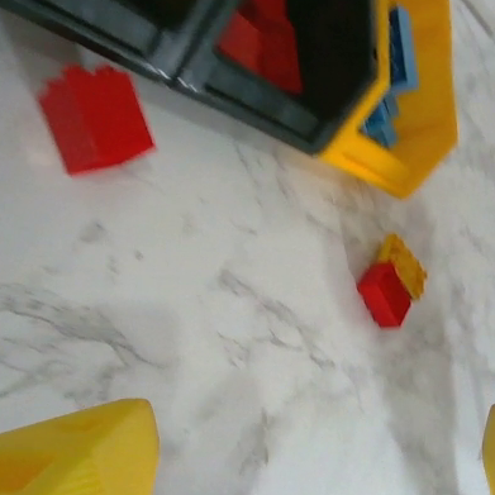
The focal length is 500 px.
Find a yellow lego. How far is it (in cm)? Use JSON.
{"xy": [395, 252], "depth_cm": 43.0}
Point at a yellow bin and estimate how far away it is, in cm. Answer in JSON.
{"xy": [426, 125], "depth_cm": 42.6}
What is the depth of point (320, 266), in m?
0.38
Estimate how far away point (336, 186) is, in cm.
40.6
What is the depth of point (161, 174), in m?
0.28
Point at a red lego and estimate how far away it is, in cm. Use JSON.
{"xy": [91, 109], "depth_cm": 21.8}
